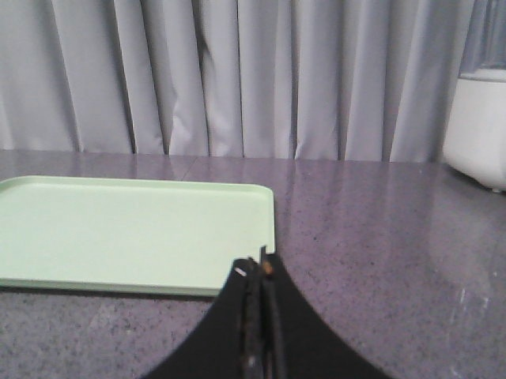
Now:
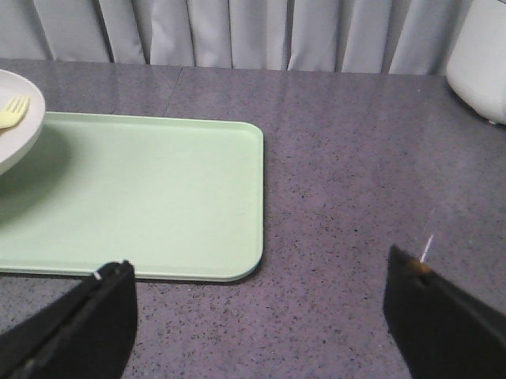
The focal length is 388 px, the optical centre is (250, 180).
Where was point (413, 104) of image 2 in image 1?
[417, 180]
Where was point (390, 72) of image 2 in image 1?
[391, 160]
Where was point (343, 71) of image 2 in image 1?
[346, 159]
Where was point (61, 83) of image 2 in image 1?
[85, 163]
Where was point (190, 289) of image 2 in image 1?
[198, 305]
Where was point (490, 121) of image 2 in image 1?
[494, 190]
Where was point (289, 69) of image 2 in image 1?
[296, 157]
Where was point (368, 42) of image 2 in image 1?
[366, 132]
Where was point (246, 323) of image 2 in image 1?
hidden
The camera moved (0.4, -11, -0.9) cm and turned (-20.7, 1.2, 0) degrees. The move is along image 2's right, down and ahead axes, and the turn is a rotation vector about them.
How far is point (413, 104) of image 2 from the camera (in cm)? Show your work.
In image 1: (417, 180)
Lens distortion: small
With the camera's turn undone = (417, 180) rotated by (20.7, -1.2, 0) degrees = (418, 34)
Shift in y = 34 − 104 = -70 px
Pixels from centre = 34 − 180 = -146 px
Depth = (focal length × move down − pixels from centre × move ahead) ÷ shift = (388 × (-11) − (-146) × (-0.9)) ÷ (-70) = (-4268 − 131.4) ÷ (-70) = -4399.4 ÷ (-70) = 62.8 cm
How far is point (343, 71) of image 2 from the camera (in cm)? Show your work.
In image 1: (346, 159)
Lens distortion: small
With the camera's turn undone = (346, 159) rotated by (20.7, -1.2, 0) degrees = (346, 9)
Shift in y = 9 − 71 = -62 px
Pixels from centre = 9 − 180 = -171 px
Depth = (focal length × move down − pixels from centre × move ahead) ÷ shift = (388 × (-11) − (-171) × (-0.9)) ÷ (-62) = (-4268 − 153.9) ÷ (-62) = -4421.9 ÷ (-62) = 71.3 cm
